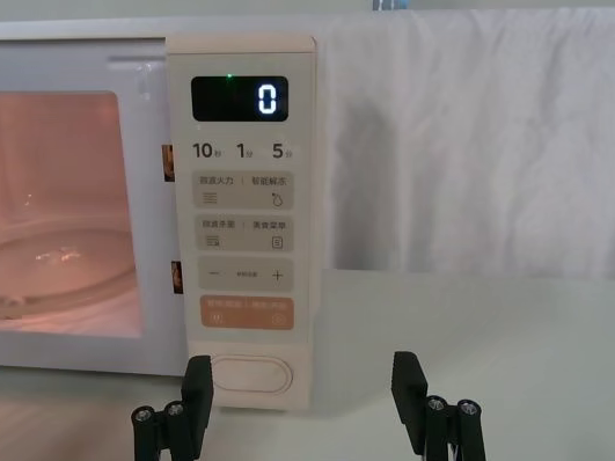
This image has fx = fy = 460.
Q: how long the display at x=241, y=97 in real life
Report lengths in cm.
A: 5.3
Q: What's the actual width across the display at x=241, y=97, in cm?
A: 2.4
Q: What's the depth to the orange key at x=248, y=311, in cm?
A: 28.7
